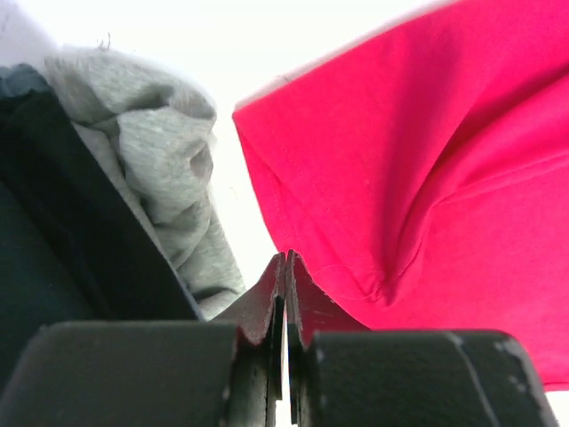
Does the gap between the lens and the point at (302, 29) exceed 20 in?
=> No
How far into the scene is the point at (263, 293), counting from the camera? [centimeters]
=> 9.7 cm
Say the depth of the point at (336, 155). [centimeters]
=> 19.7 cm
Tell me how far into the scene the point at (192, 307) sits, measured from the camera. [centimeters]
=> 18.7 cm
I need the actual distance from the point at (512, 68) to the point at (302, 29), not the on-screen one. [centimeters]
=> 10.6 cm
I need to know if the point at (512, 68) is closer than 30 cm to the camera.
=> Yes
